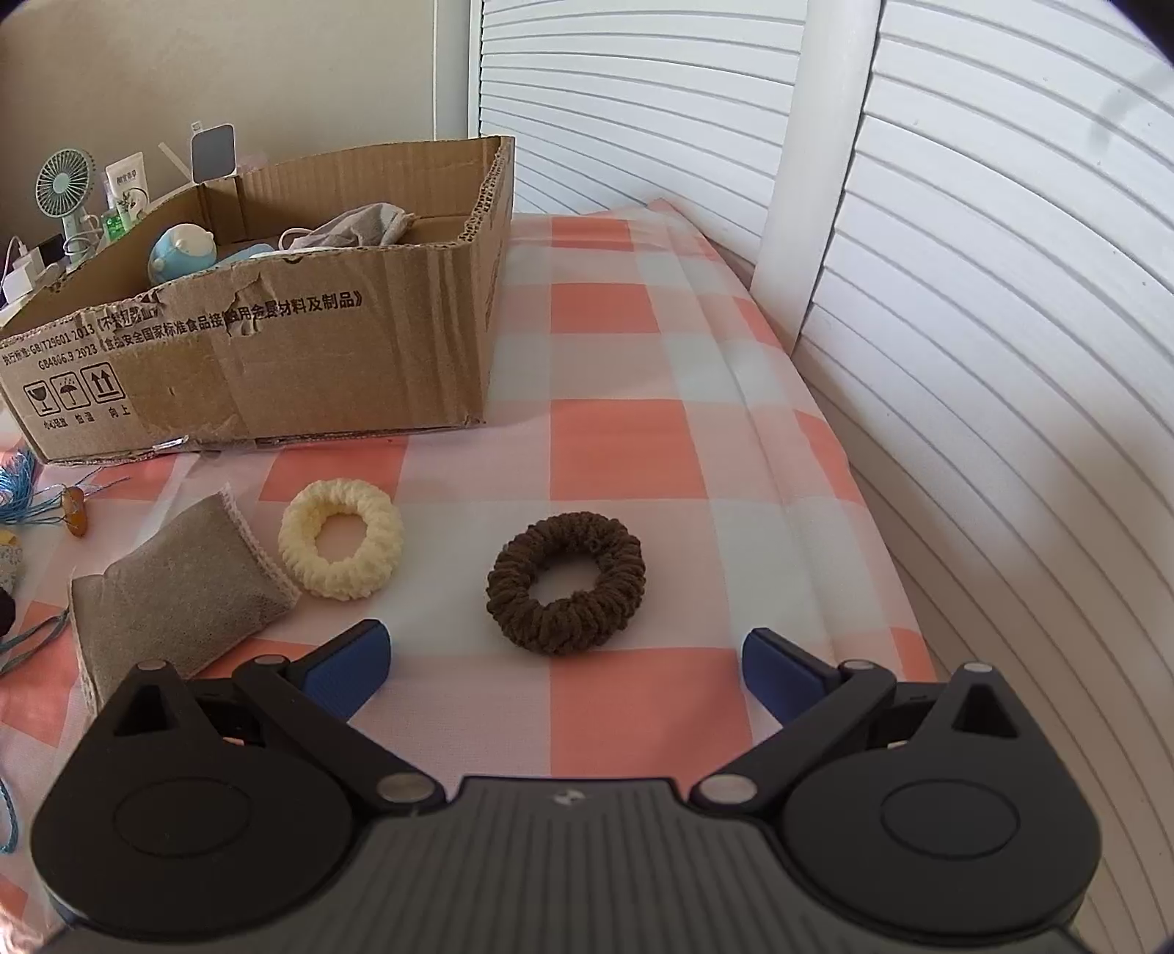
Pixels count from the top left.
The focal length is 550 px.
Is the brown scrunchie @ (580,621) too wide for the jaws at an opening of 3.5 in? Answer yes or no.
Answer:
No
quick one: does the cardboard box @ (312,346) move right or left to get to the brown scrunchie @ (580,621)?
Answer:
right
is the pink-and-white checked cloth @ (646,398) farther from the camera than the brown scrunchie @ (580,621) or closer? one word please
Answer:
farther
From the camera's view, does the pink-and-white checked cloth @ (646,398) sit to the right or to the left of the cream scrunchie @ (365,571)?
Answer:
right
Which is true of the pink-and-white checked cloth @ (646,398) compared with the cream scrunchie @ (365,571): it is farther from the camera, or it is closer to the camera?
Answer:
farther
